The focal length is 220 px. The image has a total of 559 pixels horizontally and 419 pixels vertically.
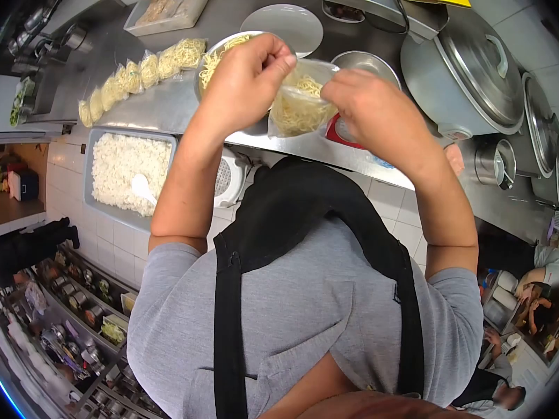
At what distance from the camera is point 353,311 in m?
0.185

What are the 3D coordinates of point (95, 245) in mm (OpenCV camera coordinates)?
(-2077, 421, 1739)

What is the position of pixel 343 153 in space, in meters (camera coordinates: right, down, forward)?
(0.188, -0.164, 0.595)

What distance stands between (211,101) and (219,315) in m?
0.211

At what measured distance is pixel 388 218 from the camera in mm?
1512

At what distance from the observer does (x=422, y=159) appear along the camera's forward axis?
0.192 metres

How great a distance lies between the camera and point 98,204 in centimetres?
85.2

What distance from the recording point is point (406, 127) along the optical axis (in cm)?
18.2

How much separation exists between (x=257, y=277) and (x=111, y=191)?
1062 millimetres

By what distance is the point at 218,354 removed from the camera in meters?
0.148

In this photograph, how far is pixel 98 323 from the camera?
106.5 centimetres

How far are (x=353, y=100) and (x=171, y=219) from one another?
28.8cm

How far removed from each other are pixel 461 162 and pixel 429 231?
0.502m

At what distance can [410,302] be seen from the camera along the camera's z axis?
19.1 centimetres

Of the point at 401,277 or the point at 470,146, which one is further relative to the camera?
the point at 470,146

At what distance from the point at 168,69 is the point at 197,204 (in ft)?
1.873

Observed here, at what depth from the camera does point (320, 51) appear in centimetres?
59.4

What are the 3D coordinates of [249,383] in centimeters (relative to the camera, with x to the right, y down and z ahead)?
(-2.4, 14.0, 12.9)

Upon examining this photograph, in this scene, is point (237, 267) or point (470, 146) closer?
point (237, 267)

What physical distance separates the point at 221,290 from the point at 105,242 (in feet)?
7.696
